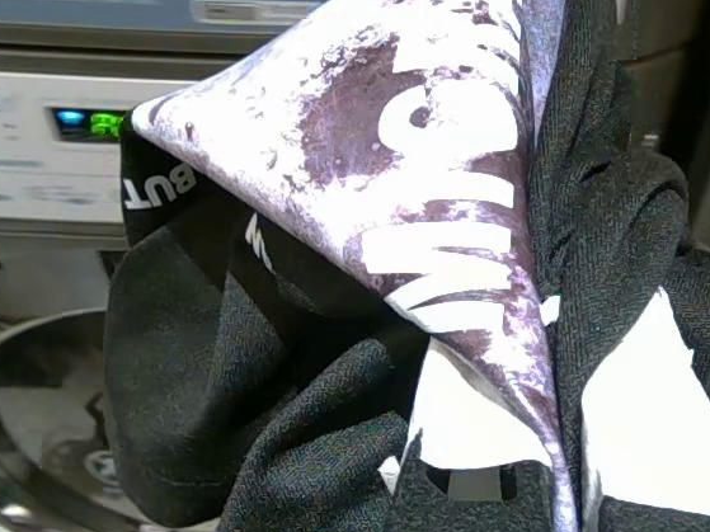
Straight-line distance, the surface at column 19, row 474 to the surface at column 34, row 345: 8 in.
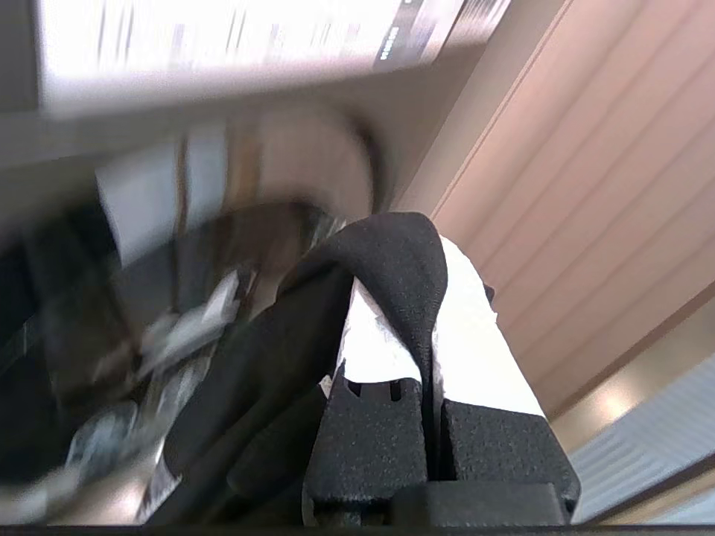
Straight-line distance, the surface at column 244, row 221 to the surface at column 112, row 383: 6 in.
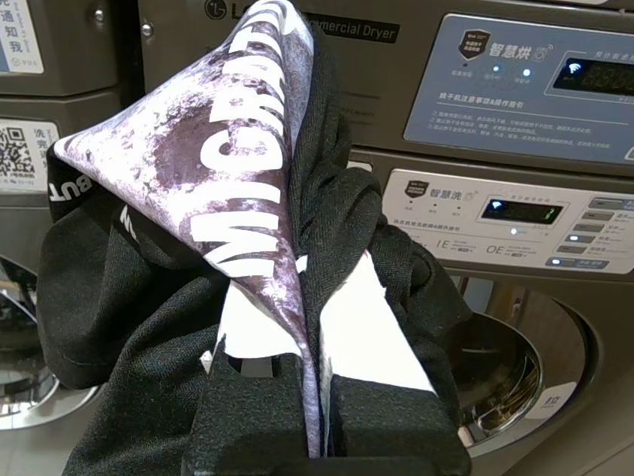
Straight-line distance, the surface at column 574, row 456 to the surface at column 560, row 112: 30 in.
